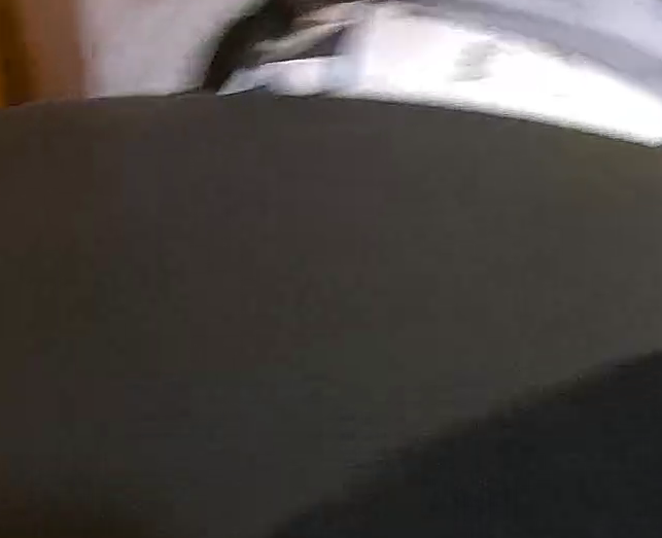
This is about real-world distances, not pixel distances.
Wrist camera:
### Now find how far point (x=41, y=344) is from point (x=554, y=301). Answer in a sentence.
Taking depth into account, point (x=554, y=301) and point (x=41, y=344) are 16.7 centimetres apart.

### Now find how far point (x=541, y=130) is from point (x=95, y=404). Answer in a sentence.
Taking depth into account, point (x=95, y=404) and point (x=541, y=130) are 23.5 centimetres apart.

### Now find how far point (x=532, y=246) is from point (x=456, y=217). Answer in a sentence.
Taking depth into account, point (x=456, y=217) and point (x=532, y=246) are 3.0 centimetres apart.

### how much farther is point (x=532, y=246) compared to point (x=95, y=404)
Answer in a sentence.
Measured from the camera, point (x=532, y=246) sits behind point (x=95, y=404) by 5.8 centimetres.

